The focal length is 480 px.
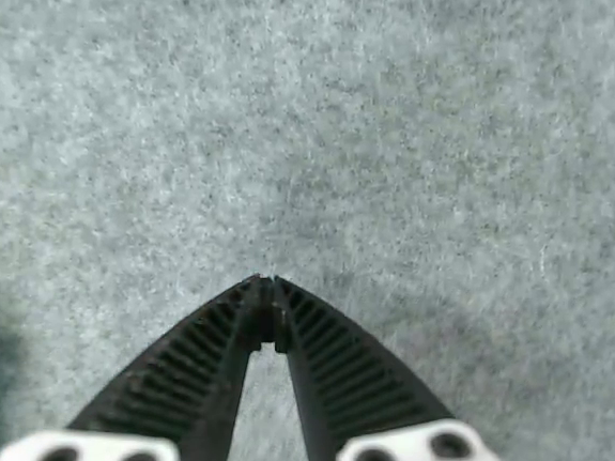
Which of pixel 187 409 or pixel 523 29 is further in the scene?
pixel 523 29

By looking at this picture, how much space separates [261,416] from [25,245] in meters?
0.083

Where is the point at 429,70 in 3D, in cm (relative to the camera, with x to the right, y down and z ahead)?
(3.4, -4.5, 13.6)

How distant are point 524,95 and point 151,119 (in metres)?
0.104

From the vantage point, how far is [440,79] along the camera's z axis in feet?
0.446

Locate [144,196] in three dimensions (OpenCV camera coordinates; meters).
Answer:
(-0.045, -0.009, 0.134)

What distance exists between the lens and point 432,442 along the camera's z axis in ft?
0.258

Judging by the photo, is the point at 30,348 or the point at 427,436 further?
the point at 30,348

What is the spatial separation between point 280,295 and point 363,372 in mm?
33

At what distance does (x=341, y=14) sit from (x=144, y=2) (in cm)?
5.3

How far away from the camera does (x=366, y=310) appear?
0.142 m

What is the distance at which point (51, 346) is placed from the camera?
138mm

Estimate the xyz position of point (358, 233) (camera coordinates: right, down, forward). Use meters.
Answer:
(0.015, 0.001, 0.139)

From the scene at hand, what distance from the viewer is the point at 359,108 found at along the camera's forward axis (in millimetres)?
135

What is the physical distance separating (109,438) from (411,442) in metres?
0.048

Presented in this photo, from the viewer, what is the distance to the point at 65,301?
13.6cm

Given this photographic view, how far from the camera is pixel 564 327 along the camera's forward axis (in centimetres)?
14.7

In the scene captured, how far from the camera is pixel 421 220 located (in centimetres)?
14.0

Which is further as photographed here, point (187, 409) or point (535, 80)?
point (535, 80)

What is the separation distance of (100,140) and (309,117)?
0.057m

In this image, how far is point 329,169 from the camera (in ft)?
0.448
